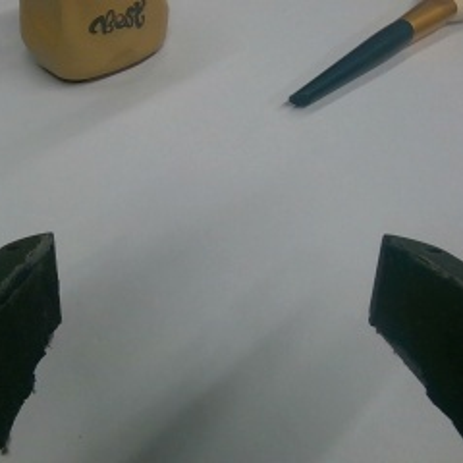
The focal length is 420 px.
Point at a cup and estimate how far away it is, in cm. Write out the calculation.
Location: (93, 35)
Edge pixels: (24, 41), (163, 41)
Size in the image = 163 - 24 = 139 px
Physical size ~ 7.8 cm
Distance = focal length * physical size / size in the image = 420 * 7.8 / 139 = 23.6 cm
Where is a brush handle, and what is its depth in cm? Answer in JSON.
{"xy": [367, 53], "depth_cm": 24.3}
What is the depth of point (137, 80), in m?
0.242
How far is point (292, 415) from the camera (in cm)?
14.4
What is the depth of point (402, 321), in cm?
8.7
